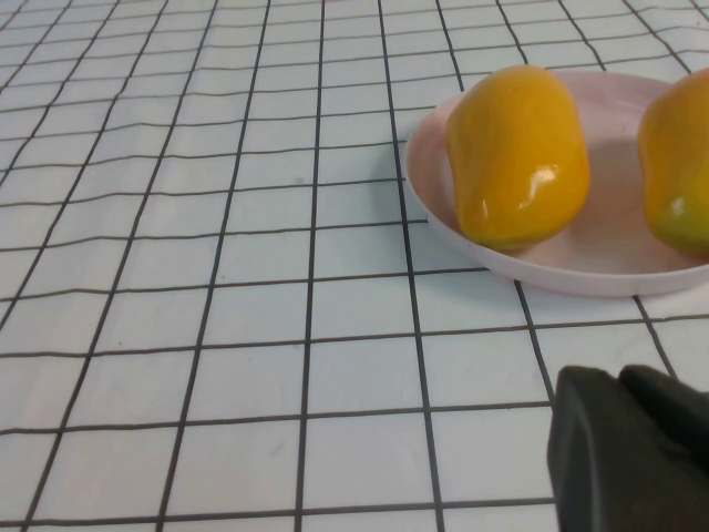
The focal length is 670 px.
The camera is separated from the surface at (86, 276) by 344mm.
Between the surface at (434, 417) and the surface at (211, 313), the more distant from the lens is the surface at (211, 313).
The surface at (94, 463) sits 261mm from the camera.
The z-distance from the camera to the surface at (155, 80) is 502mm.
In this photo, of the surface at (279, 47) and the surface at (586, 216), the more distant one is the surface at (279, 47).
The distance of the surface at (155, 80) from the surface at (94, 463) is about 328mm.
